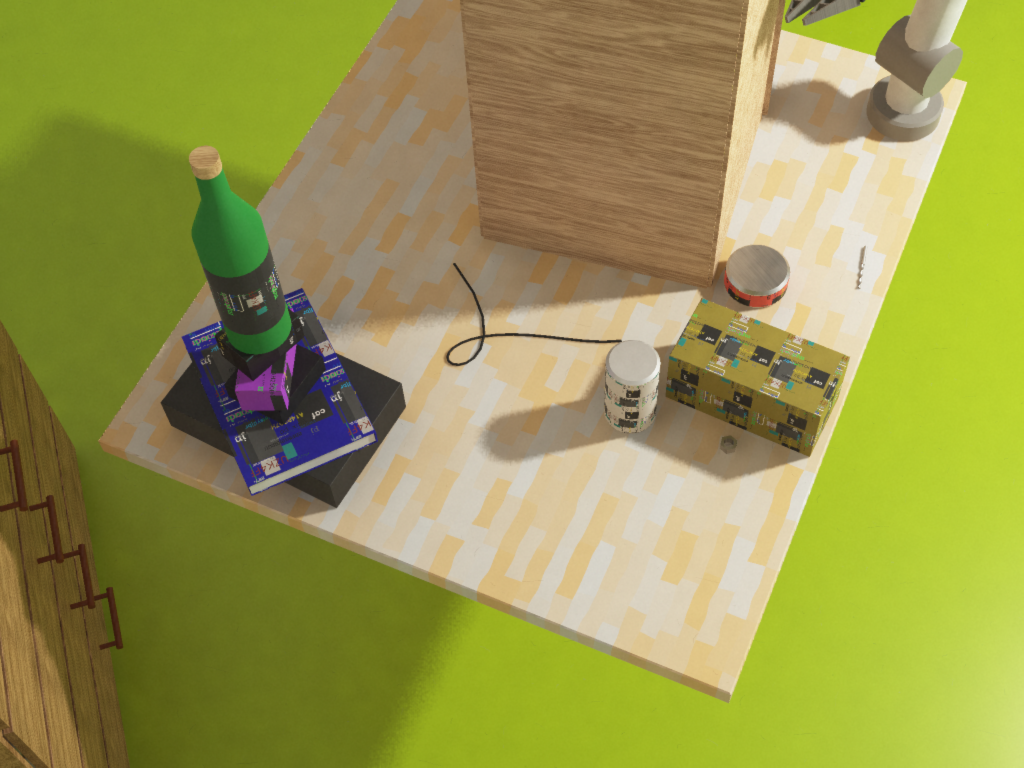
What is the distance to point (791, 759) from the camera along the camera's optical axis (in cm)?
227.2

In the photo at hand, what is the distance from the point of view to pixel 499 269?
200.5 cm

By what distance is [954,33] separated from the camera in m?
3.075

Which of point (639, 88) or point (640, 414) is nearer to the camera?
point (639, 88)

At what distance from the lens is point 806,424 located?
1.777 metres

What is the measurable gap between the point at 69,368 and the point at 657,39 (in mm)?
1502

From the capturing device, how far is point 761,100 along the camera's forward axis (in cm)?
206.1

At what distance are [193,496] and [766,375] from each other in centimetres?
117.7

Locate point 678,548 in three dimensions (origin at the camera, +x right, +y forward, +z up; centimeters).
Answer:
(20.1, 177.3, -19.8)

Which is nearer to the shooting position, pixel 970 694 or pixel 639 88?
pixel 639 88

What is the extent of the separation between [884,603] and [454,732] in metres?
0.730

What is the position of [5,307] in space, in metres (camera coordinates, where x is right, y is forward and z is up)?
(-0.961, 2.789, 0.145)

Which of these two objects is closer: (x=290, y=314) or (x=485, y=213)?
(x=290, y=314)

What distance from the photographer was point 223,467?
1.856m

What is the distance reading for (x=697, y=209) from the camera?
1.844 meters

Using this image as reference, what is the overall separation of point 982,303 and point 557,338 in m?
1.121

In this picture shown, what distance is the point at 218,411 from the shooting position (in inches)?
71.00
